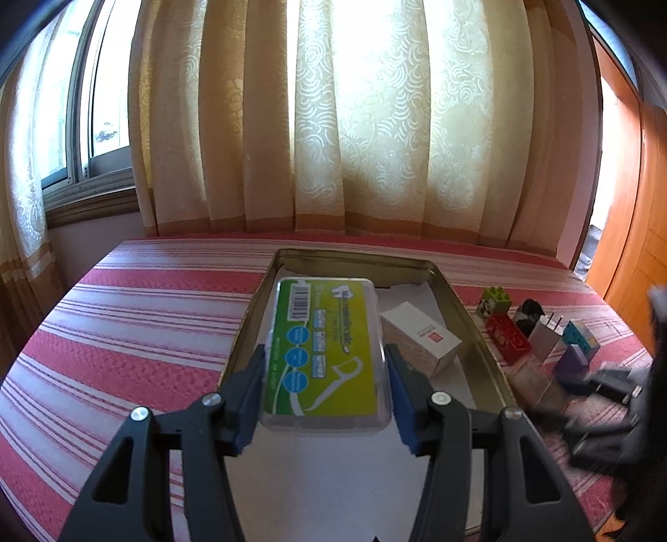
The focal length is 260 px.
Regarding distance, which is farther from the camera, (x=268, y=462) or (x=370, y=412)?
(x=268, y=462)

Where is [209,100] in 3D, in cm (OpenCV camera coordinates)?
(-18.8, -29.9, 30.0)

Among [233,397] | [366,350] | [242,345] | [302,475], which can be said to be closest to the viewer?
[233,397]

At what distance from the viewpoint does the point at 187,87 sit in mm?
275

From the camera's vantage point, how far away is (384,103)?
0.34m

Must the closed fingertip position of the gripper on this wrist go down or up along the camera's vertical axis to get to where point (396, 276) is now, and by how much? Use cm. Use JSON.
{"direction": "up", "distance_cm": 4.5}

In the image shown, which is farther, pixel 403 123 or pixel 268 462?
pixel 403 123

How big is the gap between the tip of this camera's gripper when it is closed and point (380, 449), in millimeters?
88

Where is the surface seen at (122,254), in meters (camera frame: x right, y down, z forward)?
(-0.388, -0.059, 0.370)

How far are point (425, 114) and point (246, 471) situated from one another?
1.676 feet

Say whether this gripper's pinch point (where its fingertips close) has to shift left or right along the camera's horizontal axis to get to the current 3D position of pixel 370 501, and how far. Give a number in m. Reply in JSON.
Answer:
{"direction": "right", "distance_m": 0.028}

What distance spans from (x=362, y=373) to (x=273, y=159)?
0.39 metres

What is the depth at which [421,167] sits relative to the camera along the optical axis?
15.83 inches

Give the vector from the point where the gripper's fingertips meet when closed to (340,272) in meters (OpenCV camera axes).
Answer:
(0.018, -0.050, 0.182)

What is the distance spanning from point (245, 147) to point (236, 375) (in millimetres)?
388

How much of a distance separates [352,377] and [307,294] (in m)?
0.05

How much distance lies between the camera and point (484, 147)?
0.37 m

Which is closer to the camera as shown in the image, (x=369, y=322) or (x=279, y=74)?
(x=369, y=322)

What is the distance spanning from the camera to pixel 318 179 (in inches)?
15.96

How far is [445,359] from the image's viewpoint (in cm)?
19.5

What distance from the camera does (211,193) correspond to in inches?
15.84

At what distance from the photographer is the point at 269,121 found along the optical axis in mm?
339

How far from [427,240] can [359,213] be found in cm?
15.8

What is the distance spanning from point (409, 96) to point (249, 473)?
509 millimetres

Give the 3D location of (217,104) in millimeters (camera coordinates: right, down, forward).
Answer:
(-177, -294, 309)

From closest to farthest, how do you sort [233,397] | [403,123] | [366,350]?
[233,397], [366,350], [403,123]

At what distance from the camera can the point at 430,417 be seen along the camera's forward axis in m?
0.07
